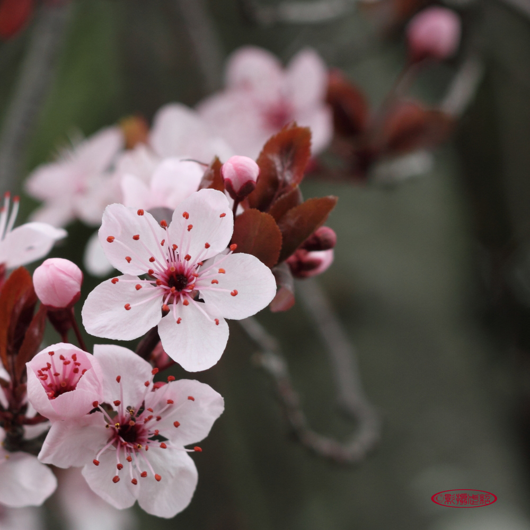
Based on this photo, what's the distance between the blossom petal near (115, 312) and the point at (28, 330)? Report lengths in inches. Digits only.
Answer: 0.6
What depth would a depth sensor at the camera report for the point at (234, 175)? Report lengths in inches. Digits only.
Answer: 3.6
Estimate depth: the pink blossom flower near (177, 280). Report lengths in inches. Digits only.
Answer: 3.7
Tell me if the blossom petal near (115, 312) is nearer to the camera than 8.1 inches. Reply YES or NO.
Answer: YES
